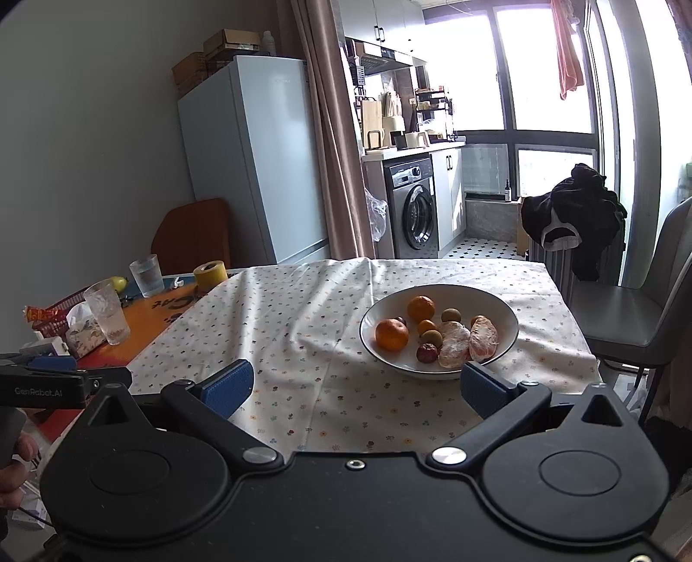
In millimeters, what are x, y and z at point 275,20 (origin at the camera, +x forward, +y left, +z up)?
(1174, 400, 1326)

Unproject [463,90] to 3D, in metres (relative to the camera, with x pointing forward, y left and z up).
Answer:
(2.427, -0.984, 1.776)

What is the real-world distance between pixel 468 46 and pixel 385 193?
6.068ft

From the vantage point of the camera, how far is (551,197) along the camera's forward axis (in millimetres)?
1100

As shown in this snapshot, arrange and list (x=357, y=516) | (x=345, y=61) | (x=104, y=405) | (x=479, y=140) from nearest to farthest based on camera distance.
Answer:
(x=357, y=516) → (x=104, y=405) → (x=345, y=61) → (x=479, y=140)

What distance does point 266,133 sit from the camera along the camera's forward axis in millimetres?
1111

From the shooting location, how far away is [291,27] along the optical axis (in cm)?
115.2

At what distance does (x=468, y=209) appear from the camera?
279.8 centimetres

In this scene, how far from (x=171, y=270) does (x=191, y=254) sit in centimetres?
13.0

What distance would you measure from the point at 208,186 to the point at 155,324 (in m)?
0.93

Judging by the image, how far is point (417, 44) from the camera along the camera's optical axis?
82.29 inches

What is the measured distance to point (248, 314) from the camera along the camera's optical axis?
1.801ft

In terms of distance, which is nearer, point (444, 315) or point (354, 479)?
point (354, 479)

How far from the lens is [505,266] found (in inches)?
23.97

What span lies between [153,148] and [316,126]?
78.3 cm

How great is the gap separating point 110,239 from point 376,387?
1371 mm

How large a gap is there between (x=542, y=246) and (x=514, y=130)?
1759 mm

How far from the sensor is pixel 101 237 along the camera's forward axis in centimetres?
107.1

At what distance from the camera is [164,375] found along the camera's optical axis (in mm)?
428

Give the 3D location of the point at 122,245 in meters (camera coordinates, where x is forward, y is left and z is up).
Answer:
(1.169, 1.048, 0.180)

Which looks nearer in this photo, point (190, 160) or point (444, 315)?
point (444, 315)

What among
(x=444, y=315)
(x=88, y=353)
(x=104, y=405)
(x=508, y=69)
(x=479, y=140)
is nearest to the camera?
(x=104, y=405)

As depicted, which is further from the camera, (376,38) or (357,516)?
(376,38)
